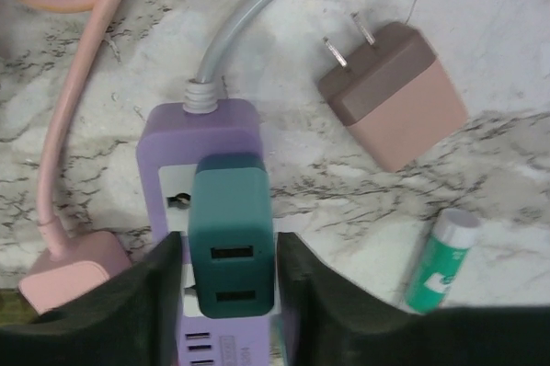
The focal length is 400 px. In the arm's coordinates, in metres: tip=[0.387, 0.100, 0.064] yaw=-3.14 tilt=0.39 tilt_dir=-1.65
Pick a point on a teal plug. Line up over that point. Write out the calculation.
Teal plug: pixel (229, 226)
Spot straight below the gripper: (232, 239)
Offset right in the picture: about 0.000 m
Offset up in the picture: about 0.020 m
Picture right, in the arm's axes = (cos(yaw), sin(yaw)) = (cos(-3.14), sin(-3.14)) = (-1.000, -0.002)
Picture up, in the arm's axes = (-sin(yaw), cos(yaw)) = (0.002, -1.000)
Move = offset right * picture right + offset up * picture up = 0.000 * (-1.000, -0.002) + 0.020 * (0.002, -1.000) = (0.000, -0.020) m
Target = tip + move = (0.387, 0.100) + (0.000, -0.020) = (0.387, 0.080) m
Length of the move = sqrt(0.000^2 + (-0.020)^2) = 0.02000 m
Lined up to begin with (within 0.02 m)? 0.02000 >= 0.02, so no
